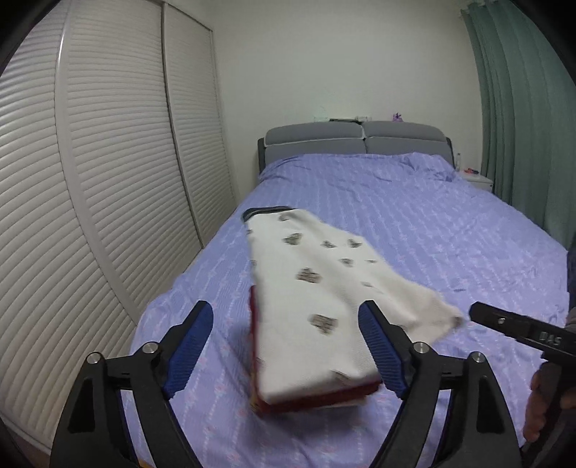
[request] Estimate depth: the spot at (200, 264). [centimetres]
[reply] 68.3
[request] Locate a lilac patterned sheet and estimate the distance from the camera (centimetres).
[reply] (450, 223), 66.9 cm
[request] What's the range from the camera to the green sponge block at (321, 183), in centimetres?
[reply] Not in view
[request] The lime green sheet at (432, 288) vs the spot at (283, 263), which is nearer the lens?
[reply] Not in view
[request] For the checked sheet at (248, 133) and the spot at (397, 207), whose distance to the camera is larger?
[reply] No checked sheet in this image
